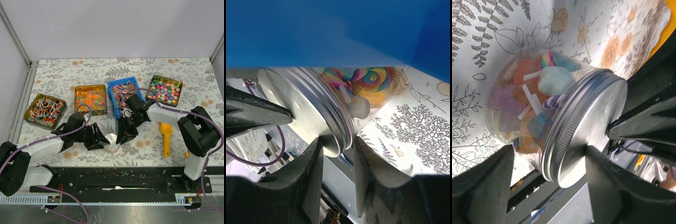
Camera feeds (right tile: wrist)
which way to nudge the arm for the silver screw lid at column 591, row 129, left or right right
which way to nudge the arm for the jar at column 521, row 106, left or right left
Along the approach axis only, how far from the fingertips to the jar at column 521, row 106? 0.9 centimetres
